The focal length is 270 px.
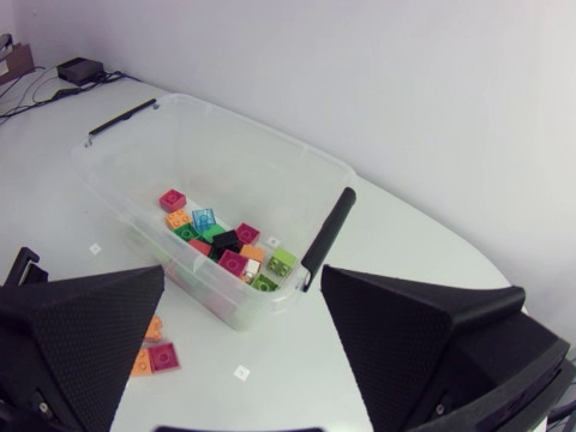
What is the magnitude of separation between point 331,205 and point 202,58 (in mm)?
561

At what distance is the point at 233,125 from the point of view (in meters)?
0.327

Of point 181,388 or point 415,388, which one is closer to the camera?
point 415,388

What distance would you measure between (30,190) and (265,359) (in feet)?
1.788

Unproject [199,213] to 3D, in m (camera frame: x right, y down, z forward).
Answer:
(-0.134, -0.004, 0.401)

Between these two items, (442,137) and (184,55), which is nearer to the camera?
(442,137)

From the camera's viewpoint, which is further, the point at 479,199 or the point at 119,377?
the point at 479,199

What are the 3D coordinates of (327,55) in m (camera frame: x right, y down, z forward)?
(0.087, -0.312, 0.469)

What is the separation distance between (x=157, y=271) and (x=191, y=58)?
0.706 meters

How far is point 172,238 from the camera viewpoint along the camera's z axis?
19.0 cm

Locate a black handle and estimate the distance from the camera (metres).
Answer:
(327, 234), 0.220 metres

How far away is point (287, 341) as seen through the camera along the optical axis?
32.9 cm

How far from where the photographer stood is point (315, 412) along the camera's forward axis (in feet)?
0.893

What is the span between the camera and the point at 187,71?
0.638 m

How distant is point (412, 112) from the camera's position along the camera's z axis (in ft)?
1.515

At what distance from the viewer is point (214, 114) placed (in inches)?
12.95

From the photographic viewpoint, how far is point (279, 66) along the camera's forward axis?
0.528 m

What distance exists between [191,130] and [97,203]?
224mm
